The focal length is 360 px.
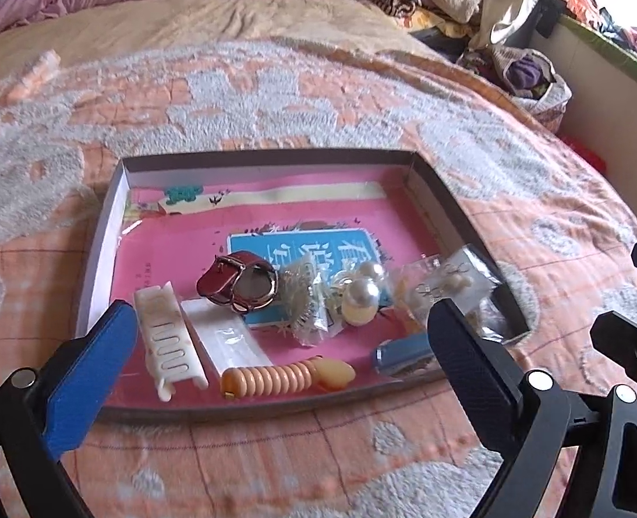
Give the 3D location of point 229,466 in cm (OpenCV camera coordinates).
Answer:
(-4.7, 12.3, 18.0)

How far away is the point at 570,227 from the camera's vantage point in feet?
1.234

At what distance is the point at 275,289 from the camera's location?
0.835 feet

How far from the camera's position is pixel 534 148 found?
1.607 feet

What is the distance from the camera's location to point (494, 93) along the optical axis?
1.971 ft

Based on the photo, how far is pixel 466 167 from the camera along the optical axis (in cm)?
42.2

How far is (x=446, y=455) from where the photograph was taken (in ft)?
0.671

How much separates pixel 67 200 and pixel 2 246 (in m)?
0.082

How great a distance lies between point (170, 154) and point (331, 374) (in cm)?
23.3

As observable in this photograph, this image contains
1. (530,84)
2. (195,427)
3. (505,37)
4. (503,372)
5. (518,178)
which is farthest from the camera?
(505,37)

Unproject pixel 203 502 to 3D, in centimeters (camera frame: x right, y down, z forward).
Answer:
(-5.9, 14.2, 16.2)

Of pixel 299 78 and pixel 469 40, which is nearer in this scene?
pixel 299 78

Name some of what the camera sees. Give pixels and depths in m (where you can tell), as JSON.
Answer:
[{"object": "shallow box", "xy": [112, 208], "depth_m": 0.255}, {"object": "clear bag", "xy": [446, 281]}, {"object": "red-strap watch", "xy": [236, 281]}, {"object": "orange spiral hair tie", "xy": [274, 377]}, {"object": "white hair clip", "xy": [167, 339], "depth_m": 0.186}]

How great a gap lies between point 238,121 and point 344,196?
17.4 cm

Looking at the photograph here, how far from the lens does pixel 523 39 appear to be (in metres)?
1.376

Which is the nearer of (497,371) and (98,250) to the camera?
(497,371)

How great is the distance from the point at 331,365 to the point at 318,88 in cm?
45.2

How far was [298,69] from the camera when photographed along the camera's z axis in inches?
21.89
